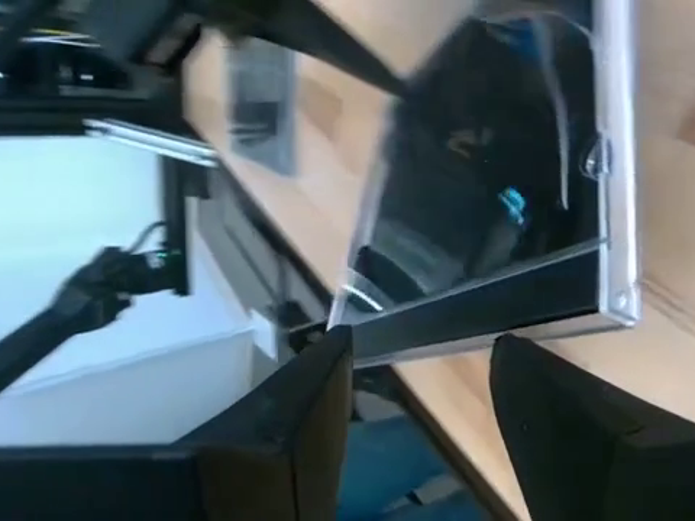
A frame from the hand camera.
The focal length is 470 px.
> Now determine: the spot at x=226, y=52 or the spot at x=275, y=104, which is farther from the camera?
spot at x=226, y=52
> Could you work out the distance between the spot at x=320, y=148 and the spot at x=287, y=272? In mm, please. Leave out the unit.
106
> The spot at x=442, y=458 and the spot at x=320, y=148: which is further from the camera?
spot at x=320, y=148
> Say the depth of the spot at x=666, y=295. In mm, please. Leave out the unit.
140
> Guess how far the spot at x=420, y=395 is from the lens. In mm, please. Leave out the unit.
247
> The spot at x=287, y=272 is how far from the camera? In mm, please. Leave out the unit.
369
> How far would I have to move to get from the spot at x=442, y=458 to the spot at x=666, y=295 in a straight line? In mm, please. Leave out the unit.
142
